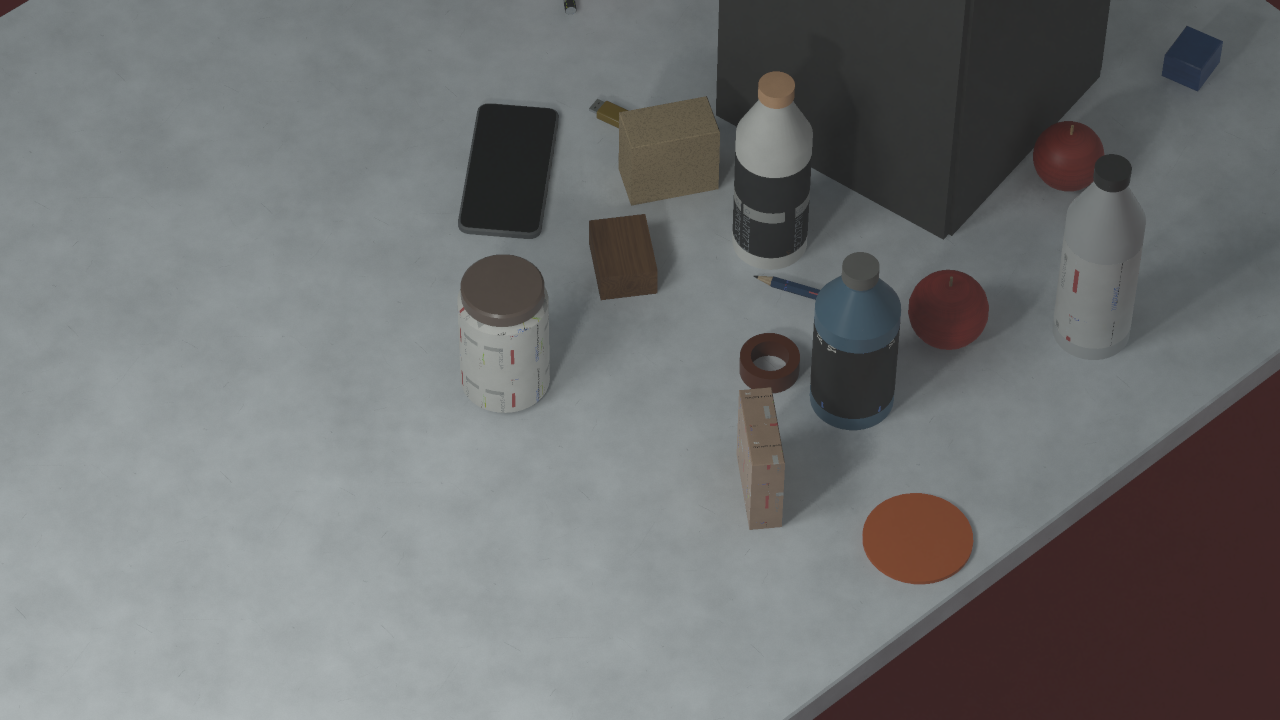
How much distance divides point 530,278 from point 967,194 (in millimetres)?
417

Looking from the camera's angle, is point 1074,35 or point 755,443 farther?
point 1074,35

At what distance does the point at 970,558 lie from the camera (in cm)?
343.2

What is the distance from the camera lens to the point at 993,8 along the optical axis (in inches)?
136.74

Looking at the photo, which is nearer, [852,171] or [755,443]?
[755,443]

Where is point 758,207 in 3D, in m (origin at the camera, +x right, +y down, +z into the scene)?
(0.099, -0.128, 3.568)

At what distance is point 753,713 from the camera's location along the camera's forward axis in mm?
3335

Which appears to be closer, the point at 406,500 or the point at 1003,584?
the point at 406,500

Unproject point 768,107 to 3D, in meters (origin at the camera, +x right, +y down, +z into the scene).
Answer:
(0.105, -0.207, 3.497)

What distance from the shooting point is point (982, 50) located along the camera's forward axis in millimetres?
3498

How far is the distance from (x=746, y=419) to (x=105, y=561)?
52.8 cm

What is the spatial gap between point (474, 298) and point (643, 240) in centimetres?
22.3

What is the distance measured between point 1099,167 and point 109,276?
84.6 cm

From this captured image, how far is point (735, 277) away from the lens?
3620 millimetres

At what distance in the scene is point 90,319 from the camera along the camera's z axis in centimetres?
358.7

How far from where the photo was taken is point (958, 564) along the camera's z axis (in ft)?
11.232

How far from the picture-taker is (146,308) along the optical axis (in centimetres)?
359.5
